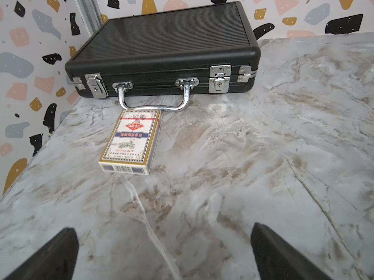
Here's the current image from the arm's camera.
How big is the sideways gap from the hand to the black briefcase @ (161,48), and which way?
0.5 centimeters left.
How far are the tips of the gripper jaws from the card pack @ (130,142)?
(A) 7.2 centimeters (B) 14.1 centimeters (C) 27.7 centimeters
(B) 14.1 centimeters
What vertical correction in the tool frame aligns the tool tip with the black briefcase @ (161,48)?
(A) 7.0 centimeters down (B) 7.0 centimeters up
(B) 7.0 centimeters up
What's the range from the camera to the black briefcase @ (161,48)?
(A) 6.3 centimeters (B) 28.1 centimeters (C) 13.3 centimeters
(B) 28.1 centimeters
